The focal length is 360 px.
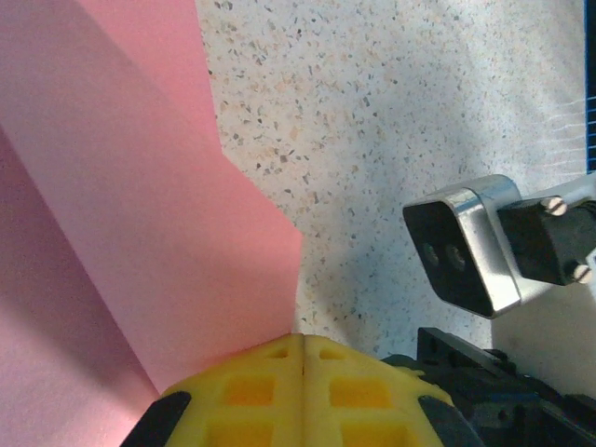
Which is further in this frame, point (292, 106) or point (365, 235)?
point (365, 235)

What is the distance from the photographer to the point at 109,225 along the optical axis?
2.82 inches

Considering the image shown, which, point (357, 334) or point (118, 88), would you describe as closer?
point (118, 88)

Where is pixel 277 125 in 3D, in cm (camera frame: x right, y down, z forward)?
(-0.8, -3.5, 13.0)

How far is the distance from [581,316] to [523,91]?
28.2 cm

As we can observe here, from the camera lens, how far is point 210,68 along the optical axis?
0.370ft

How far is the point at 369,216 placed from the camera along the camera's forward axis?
0.543ft

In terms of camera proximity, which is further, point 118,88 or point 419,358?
point 419,358

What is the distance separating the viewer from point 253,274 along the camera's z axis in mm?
88

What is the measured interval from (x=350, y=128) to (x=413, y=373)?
0.100 meters

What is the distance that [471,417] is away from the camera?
0.322 feet

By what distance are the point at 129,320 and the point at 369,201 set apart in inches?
4.57

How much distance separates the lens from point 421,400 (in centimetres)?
6.1

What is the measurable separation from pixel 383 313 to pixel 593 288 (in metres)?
0.086

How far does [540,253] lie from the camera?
0.326 feet

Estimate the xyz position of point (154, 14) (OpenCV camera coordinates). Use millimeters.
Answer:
(-39, -56, 96)

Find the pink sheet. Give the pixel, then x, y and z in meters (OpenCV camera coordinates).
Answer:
(139,213), at (-0.033, -0.002, 0.074)

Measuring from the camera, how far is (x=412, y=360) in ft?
0.448
